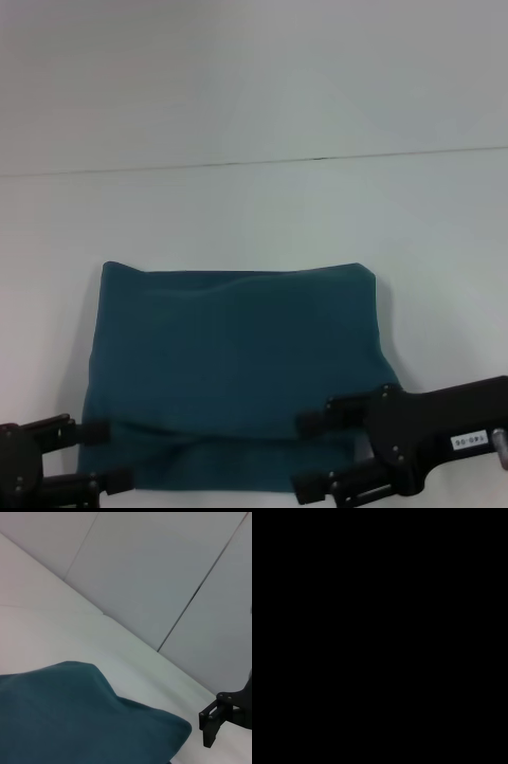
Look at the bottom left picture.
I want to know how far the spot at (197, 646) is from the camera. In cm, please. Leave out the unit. 86.6
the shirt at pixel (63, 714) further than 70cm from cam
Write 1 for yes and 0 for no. 0
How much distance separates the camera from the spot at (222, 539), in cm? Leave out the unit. 82.6
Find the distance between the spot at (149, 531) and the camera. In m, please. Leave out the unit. 0.903
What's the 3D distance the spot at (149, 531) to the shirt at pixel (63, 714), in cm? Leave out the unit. 68.9
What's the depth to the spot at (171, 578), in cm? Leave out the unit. 88.6
